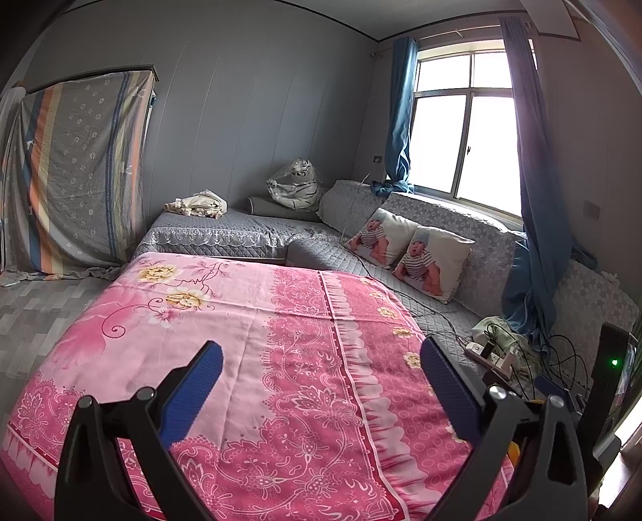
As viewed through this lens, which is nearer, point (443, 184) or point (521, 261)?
point (521, 261)

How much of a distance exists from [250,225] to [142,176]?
1308mm

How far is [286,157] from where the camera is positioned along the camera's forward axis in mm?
2348

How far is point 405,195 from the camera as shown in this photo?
5.731ft

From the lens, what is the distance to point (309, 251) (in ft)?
4.64

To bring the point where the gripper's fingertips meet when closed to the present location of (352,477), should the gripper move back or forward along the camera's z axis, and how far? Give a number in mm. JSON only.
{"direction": "forward", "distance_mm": 68}

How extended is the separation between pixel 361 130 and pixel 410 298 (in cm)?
236.6

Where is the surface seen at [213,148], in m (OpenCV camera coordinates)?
(-1.031, -1.189, 1.976)

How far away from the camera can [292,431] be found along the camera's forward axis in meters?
0.25

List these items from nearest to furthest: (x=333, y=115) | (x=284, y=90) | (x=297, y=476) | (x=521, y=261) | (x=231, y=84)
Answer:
(x=297, y=476)
(x=521, y=261)
(x=231, y=84)
(x=284, y=90)
(x=333, y=115)

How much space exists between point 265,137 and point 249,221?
3.232ft

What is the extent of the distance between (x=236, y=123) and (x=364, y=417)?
98.92 inches

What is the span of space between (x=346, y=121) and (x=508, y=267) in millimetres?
2352

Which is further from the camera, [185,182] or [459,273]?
[185,182]

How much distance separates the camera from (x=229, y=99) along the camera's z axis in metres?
1.83

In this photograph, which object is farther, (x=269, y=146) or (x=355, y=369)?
(x=269, y=146)

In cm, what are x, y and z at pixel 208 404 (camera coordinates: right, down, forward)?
(-14.1, 16.4, 25.2)

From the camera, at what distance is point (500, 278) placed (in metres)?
1.01

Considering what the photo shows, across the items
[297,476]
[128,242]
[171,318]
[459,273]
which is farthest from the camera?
[128,242]

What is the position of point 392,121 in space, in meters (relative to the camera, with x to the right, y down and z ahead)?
(0.643, -1.370, 1.863)

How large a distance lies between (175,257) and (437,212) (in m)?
1.50

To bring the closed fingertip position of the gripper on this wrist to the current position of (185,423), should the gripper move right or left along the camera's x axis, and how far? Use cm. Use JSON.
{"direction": "left", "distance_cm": 4.7}

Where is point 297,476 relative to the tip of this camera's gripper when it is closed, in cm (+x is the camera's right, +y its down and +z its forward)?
(-2.5, 17.7, 6.0)

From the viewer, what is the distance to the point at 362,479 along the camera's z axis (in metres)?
0.20

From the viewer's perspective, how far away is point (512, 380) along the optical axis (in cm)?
55.8

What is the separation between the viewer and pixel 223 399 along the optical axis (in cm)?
26.9

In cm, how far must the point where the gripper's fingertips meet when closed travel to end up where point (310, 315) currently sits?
37.9
